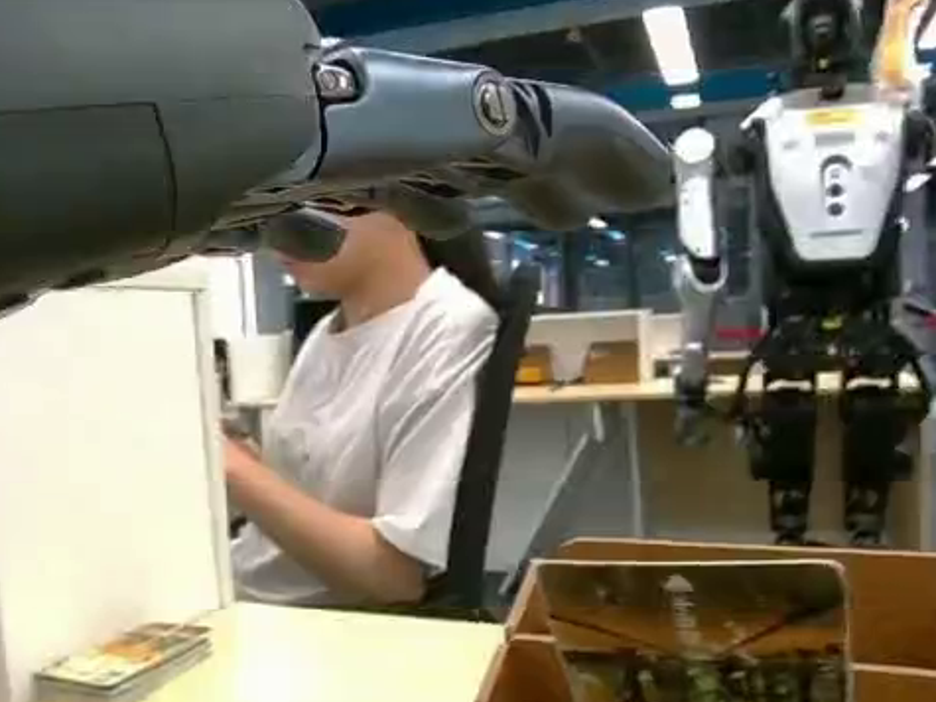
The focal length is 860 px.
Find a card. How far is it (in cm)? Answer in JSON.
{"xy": [700, 645], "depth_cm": 15.7}
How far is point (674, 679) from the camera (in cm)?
16.4
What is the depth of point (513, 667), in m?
0.206
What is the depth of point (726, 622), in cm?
15.1
